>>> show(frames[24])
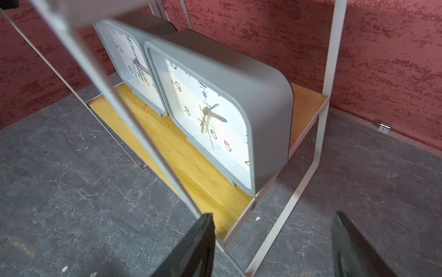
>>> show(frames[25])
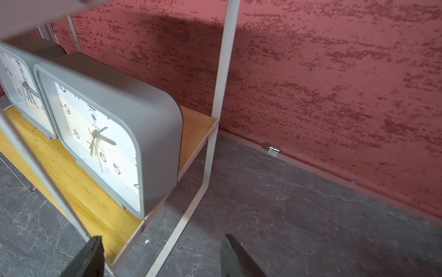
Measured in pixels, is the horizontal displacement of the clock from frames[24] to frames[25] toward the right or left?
left
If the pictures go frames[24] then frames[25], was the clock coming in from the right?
yes
